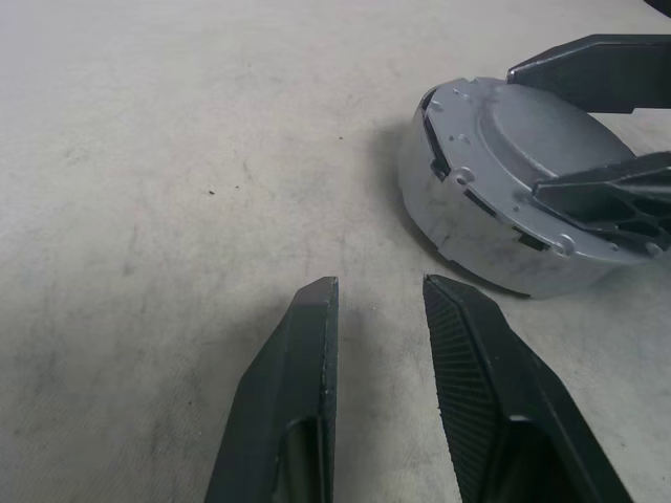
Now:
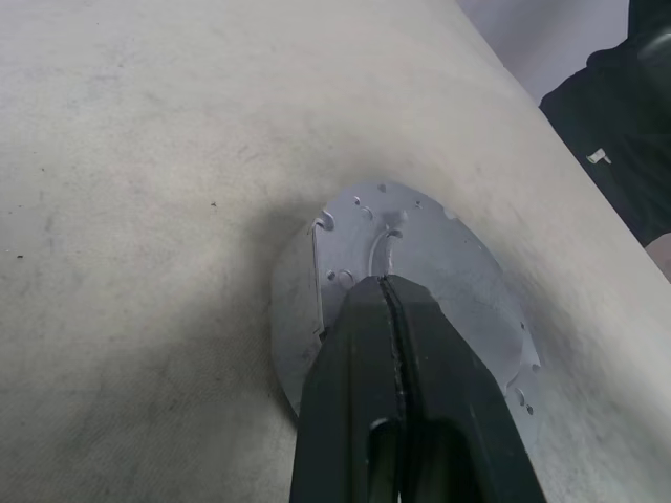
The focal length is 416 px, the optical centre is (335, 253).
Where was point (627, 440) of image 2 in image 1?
out of view
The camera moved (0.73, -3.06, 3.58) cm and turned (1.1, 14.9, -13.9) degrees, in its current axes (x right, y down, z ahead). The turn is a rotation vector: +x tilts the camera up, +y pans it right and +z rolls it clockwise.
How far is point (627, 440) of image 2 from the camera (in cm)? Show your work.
Same point in image 1: out of view, so can't triangulate
Depth: about 18.9 cm
